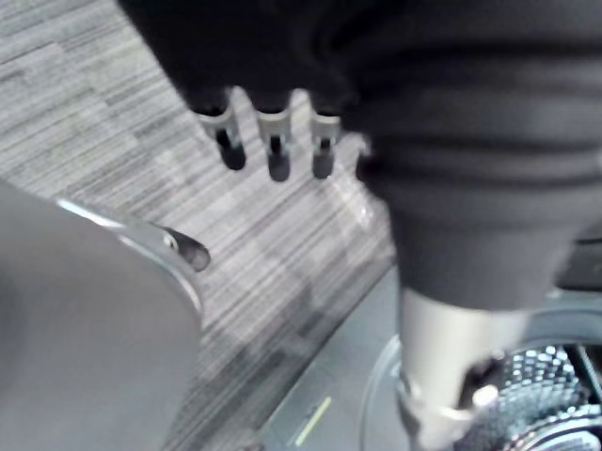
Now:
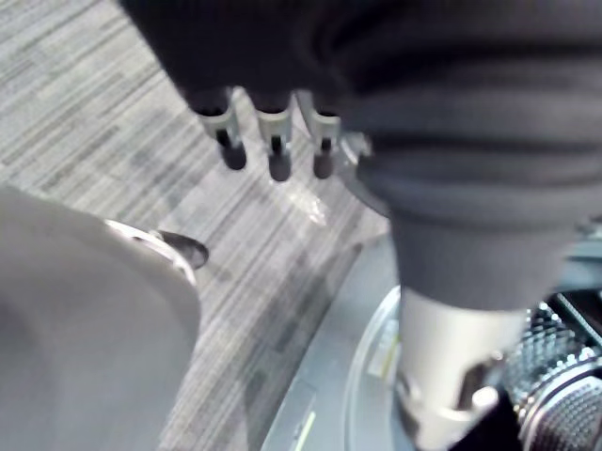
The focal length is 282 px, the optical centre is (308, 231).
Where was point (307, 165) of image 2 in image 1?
hidden
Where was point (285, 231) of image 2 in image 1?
[331, 227]
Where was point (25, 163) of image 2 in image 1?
[125, 109]
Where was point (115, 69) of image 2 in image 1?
hidden
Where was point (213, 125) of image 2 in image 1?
on the gripper
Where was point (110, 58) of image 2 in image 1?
hidden
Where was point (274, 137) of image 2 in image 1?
on the gripper
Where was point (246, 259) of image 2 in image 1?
[292, 245]
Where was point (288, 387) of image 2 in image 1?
[302, 370]
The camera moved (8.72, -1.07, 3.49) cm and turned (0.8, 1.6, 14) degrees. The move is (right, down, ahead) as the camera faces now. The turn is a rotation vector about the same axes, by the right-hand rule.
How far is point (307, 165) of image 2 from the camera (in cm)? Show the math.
In image 1: hidden, so can't triangulate
Depth by eye ~ 71.2 cm
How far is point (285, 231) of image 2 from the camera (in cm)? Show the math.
In image 1: (331, 227)
Lens distortion: small
Without the rotation = (331, 227) rotated by (-0.8, -1.6, -14) degrees = (322, 226)
Shift in x = 322 - 285 = 37 px
Pixels from centre = 322 - 308 = 14 px
Depth = (focal length * move right - pixels from centre * move ahead) / shift = (282 * 8.72 - 14 * 3.49) / 37 = (2459.04 - 48.86) / 37 = 2410.18 / 37 = 65.1 cm
